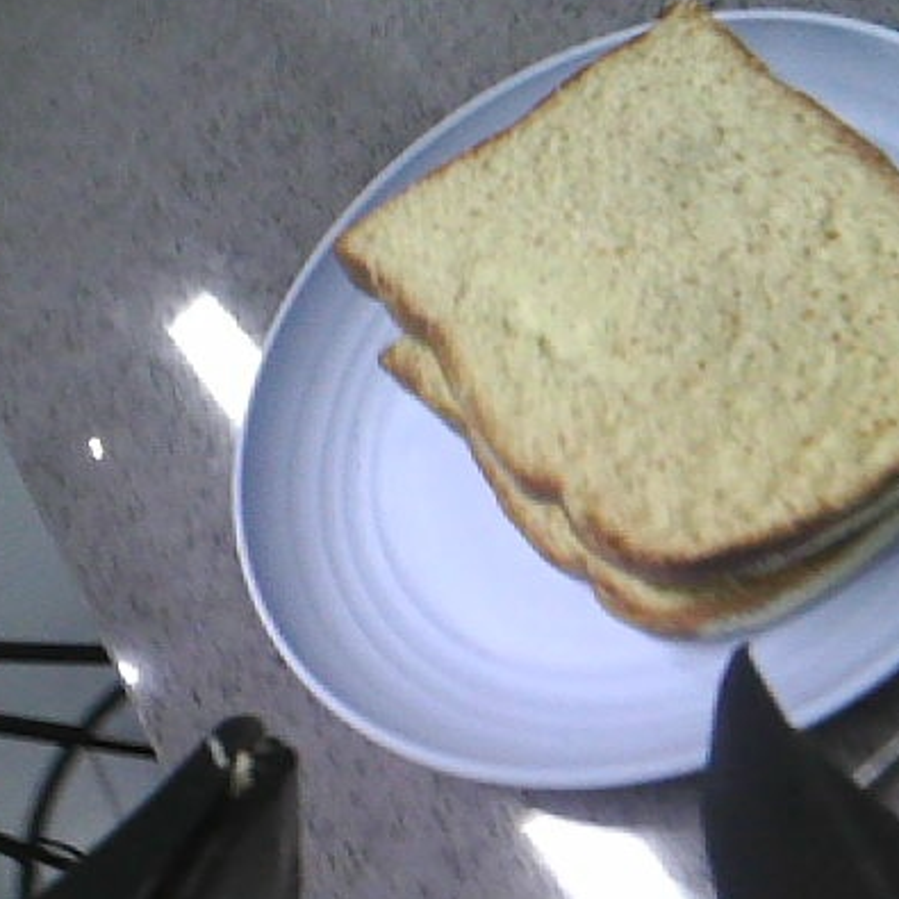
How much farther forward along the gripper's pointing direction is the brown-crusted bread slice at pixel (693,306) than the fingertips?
Close to 15.0 cm.
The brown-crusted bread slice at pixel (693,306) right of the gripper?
Yes.
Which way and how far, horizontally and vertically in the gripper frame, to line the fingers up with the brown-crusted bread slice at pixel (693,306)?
You'd move 4.5 cm right and 2.0 cm up.
